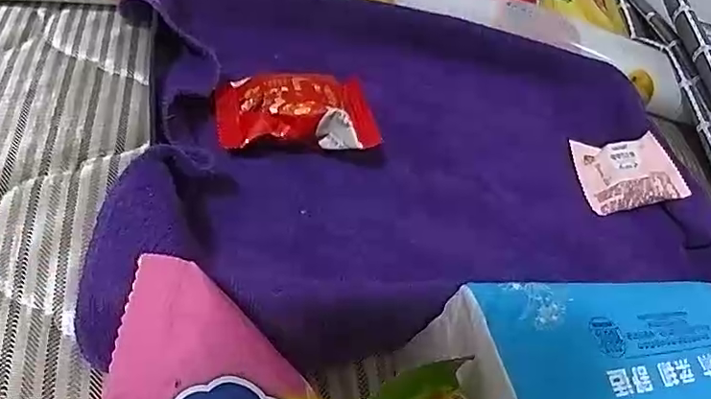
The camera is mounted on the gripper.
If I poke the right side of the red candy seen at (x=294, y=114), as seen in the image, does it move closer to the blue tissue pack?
No

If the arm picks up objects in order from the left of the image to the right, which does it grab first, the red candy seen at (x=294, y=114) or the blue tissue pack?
The red candy

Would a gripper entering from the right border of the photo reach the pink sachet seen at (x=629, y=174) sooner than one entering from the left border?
Yes

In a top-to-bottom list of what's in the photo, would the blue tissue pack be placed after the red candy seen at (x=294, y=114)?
Yes

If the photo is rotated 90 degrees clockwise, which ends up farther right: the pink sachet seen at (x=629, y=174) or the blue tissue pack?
The pink sachet

